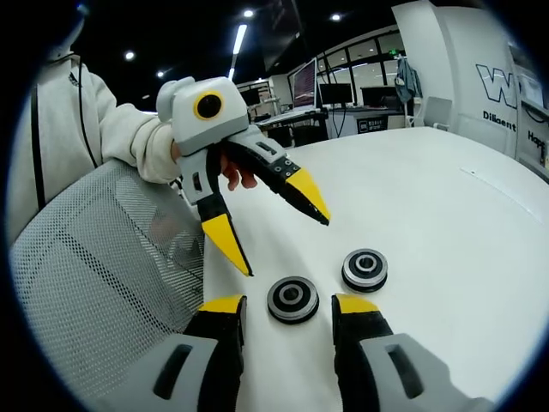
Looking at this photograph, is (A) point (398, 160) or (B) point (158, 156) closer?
(B) point (158, 156)

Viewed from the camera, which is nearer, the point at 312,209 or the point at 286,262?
the point at 312,209

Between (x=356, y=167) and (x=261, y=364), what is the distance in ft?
1.255

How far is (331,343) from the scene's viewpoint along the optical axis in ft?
0.353

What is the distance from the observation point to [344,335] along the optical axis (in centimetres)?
6.7

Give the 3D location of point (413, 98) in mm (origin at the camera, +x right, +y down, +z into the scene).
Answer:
(1654, -1431, 1522)

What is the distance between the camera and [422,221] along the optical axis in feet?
0.617

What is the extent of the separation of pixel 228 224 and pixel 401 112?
8.689ft

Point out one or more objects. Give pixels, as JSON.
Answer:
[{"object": "black rubber ring", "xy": [272, 299]}, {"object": "wall", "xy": [497, 87]}]

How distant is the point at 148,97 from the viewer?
2988mm

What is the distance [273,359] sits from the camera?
105mm

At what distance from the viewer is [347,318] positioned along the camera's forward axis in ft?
0.256

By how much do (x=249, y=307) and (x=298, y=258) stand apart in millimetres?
74

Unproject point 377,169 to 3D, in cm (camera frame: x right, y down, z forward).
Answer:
(20.1, -8.8, 34.0)

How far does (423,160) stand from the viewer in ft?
1.137

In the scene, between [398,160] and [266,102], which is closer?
[398,160]

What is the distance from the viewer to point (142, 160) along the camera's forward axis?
209 mm

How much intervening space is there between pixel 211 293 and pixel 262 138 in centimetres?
17.0
